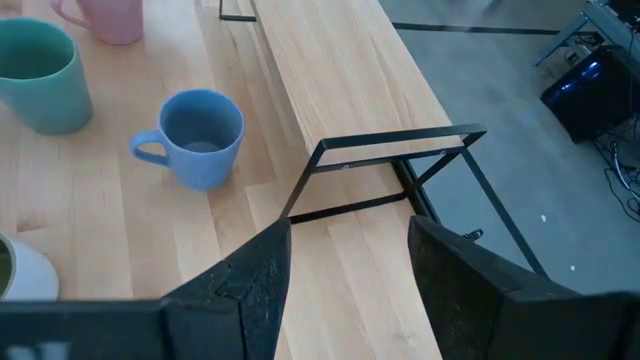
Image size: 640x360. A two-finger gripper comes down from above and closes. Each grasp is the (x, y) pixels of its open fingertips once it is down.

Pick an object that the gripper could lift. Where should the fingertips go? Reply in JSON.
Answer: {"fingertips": [[402, 127], [426, 165]]}

